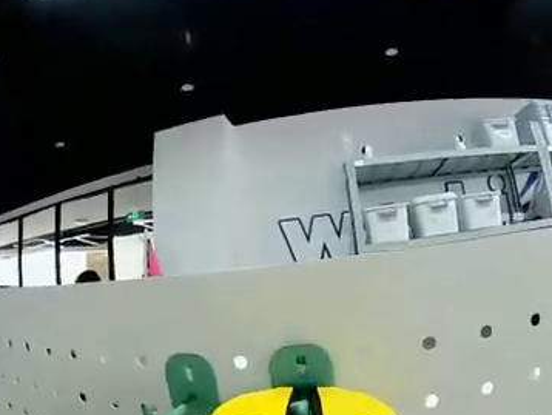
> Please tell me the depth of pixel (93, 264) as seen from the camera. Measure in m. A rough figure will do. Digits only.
3.3
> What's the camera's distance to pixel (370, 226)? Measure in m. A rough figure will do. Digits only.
2.0
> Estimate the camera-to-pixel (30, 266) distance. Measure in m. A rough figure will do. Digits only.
3.5
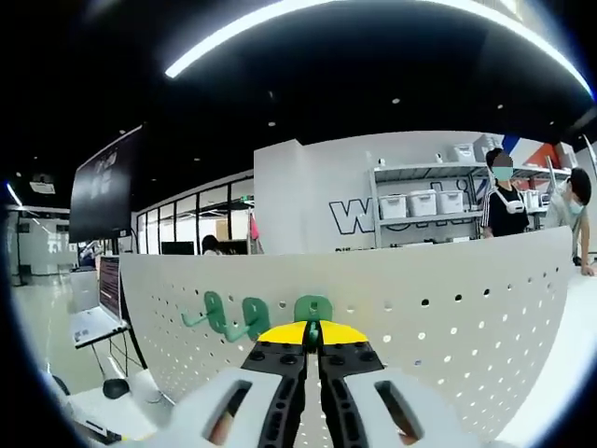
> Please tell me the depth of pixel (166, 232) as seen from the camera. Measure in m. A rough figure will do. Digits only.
4.2
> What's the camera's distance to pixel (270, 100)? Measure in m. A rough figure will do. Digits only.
2.1
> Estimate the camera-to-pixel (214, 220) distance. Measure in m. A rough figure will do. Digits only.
3.8
